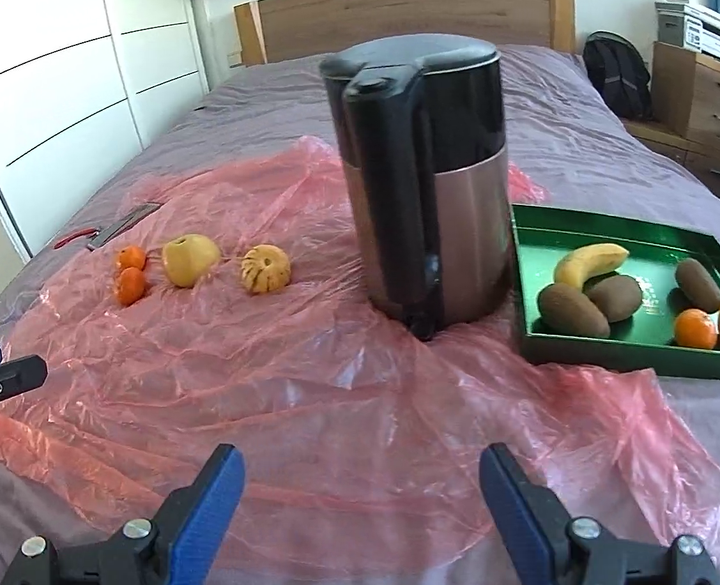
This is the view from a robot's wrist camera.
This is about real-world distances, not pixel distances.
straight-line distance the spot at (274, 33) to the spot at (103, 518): 78.5 inches.
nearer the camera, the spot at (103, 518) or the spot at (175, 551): The spot at (175, 551).
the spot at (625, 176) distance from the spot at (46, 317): 38.2 inches.
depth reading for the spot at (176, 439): 10.4 inches.
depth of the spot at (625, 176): 22.5 inches.
